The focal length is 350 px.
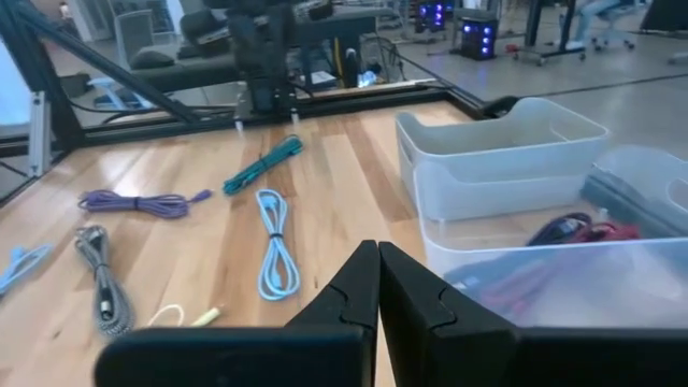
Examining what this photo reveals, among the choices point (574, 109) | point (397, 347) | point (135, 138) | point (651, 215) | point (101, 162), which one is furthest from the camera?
point (574, 109)

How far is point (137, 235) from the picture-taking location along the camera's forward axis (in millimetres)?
394

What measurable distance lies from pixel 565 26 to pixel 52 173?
4.858 metres

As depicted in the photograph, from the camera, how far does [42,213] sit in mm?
455

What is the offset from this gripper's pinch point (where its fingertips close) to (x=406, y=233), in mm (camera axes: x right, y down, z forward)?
(52, 21, 252)

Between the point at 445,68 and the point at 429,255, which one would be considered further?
the point at 445,68

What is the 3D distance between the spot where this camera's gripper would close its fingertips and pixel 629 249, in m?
0.162

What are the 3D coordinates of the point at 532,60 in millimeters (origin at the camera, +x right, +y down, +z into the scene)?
(2136, -1538, 3989)

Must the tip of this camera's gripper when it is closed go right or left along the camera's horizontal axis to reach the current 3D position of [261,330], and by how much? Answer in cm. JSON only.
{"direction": "left", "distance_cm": 1.9}

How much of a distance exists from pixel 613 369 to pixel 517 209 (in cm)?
35.9

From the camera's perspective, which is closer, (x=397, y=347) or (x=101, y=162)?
(x=397, y=347)

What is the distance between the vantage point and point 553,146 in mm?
332

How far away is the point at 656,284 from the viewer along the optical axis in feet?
0.658

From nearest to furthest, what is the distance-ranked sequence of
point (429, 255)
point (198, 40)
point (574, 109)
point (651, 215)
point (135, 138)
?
point (429, 255)
point (651, 215)
point (198, 40)
point (135, 138)
point (574, 109)

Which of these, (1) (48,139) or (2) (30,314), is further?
(1) (48,139)

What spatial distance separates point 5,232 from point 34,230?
35mm

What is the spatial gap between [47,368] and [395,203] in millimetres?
338

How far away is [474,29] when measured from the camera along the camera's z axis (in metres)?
3.952

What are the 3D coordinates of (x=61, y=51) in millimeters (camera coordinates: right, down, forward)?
(-488, -247, 595)

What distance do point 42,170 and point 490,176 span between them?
0.661 m

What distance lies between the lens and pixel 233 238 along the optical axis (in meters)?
0.378

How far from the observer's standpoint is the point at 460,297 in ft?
0.228

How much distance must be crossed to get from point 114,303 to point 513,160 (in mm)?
376

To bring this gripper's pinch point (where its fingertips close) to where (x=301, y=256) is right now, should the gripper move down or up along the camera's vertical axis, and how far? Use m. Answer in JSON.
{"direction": "down", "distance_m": 0.042}

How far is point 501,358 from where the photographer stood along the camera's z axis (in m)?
0.038

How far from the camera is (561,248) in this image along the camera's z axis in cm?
19.0

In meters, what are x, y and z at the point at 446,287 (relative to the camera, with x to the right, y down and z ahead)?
(0.021, 0.020, 0.074)
